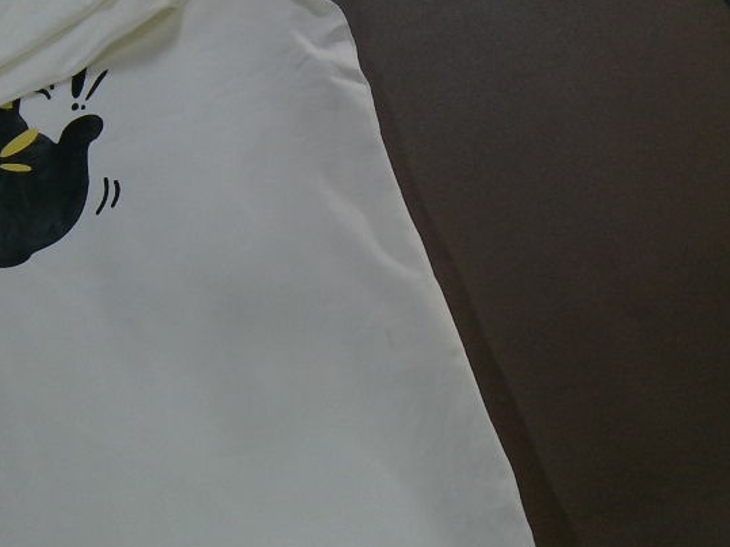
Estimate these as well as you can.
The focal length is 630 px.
* **closer one (the surface at <390, 450>, the surface at <213, 172>):** the surface at <390, 450>
* **the surface at <549, 152> distance from viewpoint:** 29 centimetres
* **the surface at <588, 306> z-depth:** 27 centimetres
* **the surface at <10, 335> distance from lens:** 34 centimetres
* **the surface at <25, 313> depth value:** 34 centimetres
* **the surface at <160, 99> z distance from camera:** 35 centimetres
